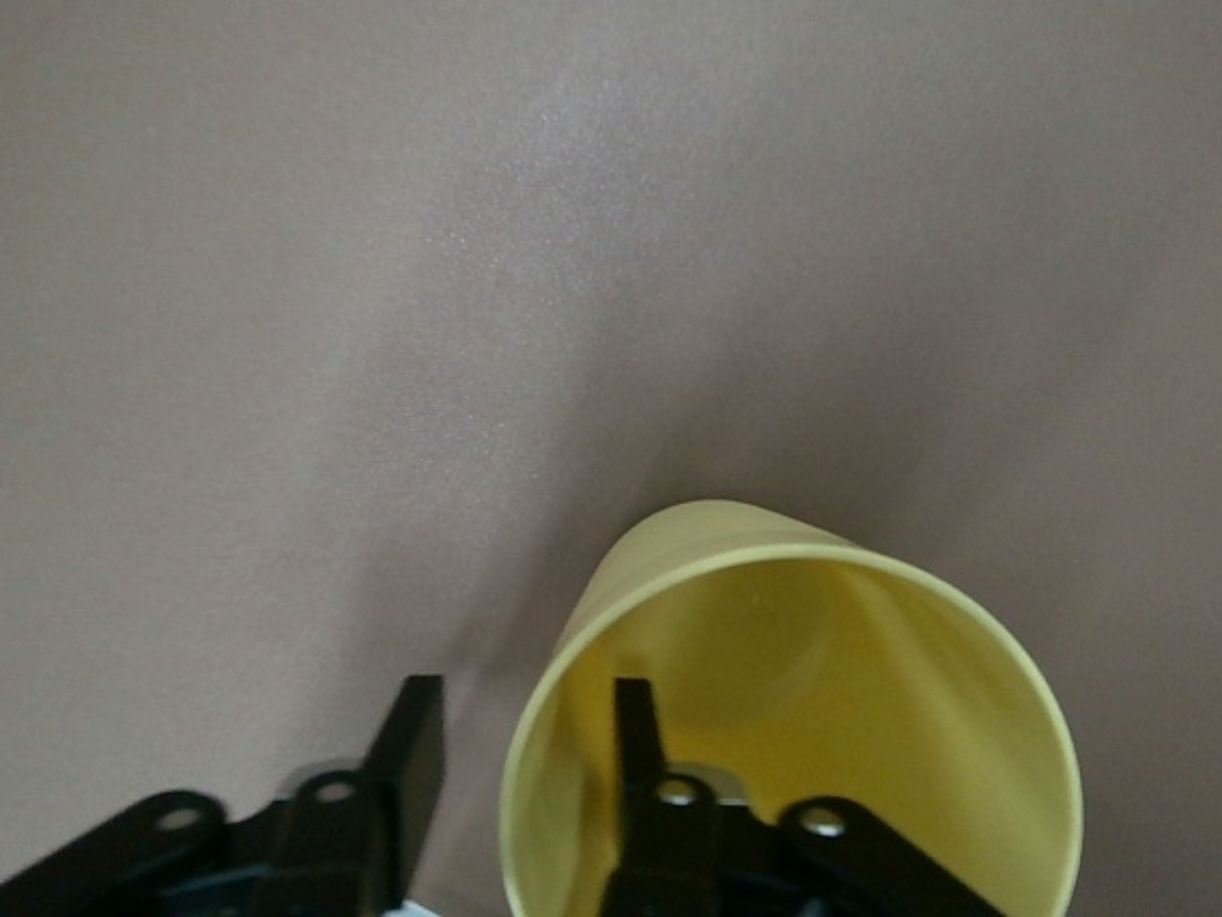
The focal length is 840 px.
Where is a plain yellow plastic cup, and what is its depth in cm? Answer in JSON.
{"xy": [814, 664], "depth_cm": 18.8}
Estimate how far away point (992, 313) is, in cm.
18.5
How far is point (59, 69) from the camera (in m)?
0.184
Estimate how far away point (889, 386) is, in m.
0.187
